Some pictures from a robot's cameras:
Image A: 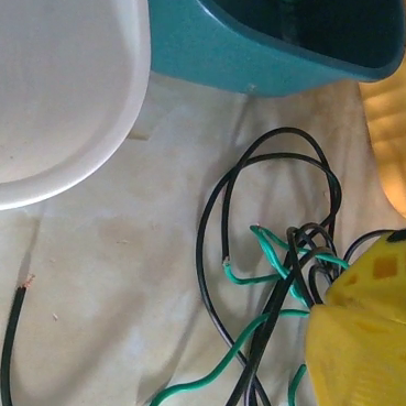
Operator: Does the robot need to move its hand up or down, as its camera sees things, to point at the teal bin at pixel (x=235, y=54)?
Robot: up
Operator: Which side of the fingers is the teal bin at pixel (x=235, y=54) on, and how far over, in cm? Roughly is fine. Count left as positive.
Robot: -4
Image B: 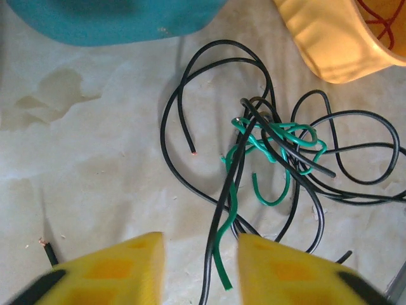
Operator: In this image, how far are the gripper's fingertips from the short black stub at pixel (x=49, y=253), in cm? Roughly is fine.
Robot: 9
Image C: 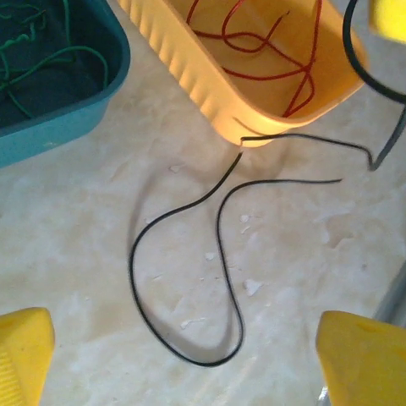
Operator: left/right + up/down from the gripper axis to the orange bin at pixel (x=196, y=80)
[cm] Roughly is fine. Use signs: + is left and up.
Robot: (-1, +5)
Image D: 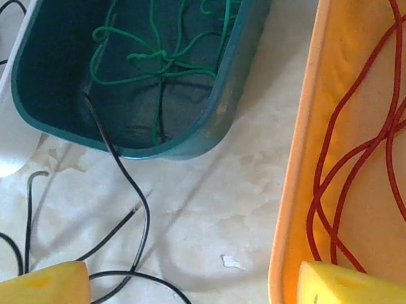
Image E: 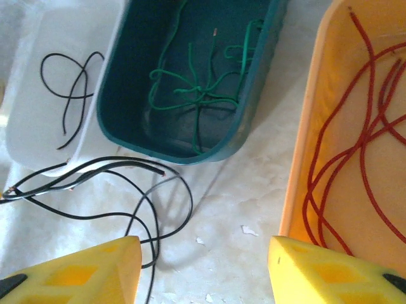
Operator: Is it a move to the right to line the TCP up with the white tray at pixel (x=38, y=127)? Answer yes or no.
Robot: no
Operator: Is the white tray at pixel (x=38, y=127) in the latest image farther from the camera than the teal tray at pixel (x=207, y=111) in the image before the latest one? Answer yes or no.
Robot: yes
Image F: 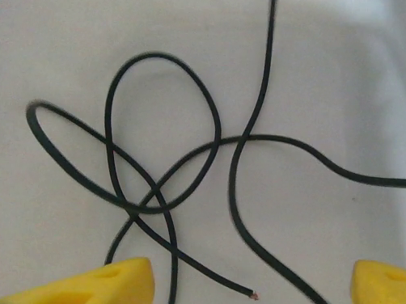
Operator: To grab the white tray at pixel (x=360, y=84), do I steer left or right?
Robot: right
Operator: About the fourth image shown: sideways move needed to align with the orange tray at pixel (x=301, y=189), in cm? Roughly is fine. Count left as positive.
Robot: -5
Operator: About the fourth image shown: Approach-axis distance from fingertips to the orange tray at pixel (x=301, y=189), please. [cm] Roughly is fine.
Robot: 9
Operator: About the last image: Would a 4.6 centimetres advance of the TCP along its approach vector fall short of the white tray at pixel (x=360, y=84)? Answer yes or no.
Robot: yes
